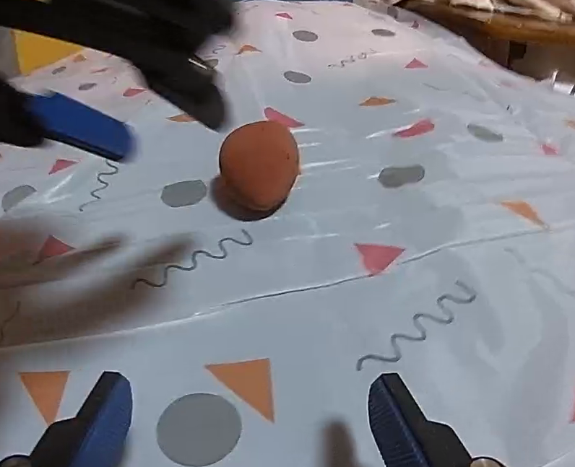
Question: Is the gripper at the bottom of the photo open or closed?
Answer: Open

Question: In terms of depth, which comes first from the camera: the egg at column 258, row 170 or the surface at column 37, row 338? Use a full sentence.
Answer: Out of the egg at column 258, row 170 and the surface at column 37, row 338, closest to the camera is the surface at column 37, row 338.

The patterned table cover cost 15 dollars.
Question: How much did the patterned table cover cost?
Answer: 15 dollars

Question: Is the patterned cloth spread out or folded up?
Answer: Spread out

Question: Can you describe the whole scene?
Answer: A brown, egg-shaped object sits on a white cloth printed with triangles, grey ovals and squiggly lines. Two dark gripper tips show at the bottom edge, and a blurry dark object with a blue part reaches in from the upper left. A brown wooden surface is partly visible at the top right.

